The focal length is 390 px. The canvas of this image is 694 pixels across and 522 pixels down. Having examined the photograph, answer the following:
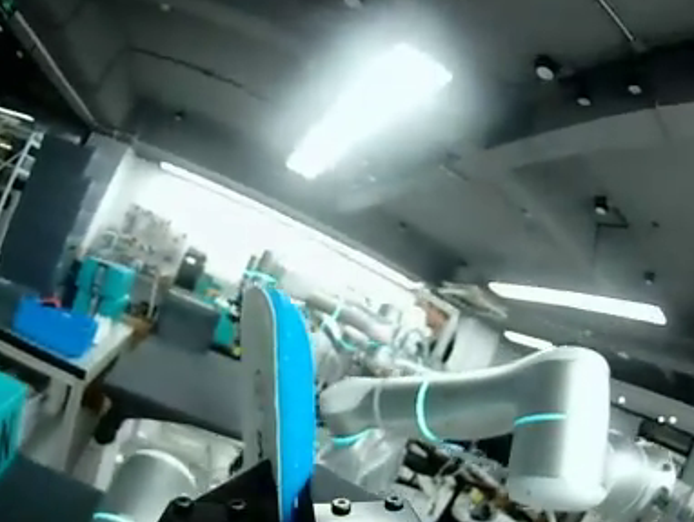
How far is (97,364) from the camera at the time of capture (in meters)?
1.164

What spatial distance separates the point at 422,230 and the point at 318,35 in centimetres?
398.7

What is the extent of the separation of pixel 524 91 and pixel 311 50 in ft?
5.519

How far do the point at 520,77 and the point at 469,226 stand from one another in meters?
2.979

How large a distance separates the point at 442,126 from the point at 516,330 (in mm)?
4939

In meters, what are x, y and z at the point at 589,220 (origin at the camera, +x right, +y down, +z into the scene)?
(2.771, -0.582, 3.750)

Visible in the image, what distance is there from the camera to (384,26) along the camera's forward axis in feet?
8.006

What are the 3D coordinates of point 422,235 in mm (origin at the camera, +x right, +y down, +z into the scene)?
(1290, -457, 6501)

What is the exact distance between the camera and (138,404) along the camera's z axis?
1041 millimetres

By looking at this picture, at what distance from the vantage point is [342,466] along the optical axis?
0.577 metres

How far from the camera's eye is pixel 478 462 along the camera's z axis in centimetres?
198.9

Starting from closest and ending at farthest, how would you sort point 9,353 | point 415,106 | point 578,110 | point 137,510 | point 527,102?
point 137,510
point 9,353
point 578,110
point 527,102
point 415,106

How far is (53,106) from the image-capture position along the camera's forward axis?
436.8 cm

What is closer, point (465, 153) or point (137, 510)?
point (137, 510)

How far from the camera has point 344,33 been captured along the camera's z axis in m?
2.610

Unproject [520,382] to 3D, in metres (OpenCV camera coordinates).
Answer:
(0.208, 0.132, 0.403)

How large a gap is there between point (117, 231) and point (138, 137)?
166.3cm

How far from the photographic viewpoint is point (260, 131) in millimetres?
5409

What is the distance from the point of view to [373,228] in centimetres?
650.3

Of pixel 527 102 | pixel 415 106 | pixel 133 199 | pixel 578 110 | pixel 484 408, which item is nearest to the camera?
pixel 484 408

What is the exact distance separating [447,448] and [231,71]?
4.331m

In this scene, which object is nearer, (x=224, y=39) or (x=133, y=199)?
(x=224, y=39)

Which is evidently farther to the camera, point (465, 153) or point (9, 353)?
point (465, 153)
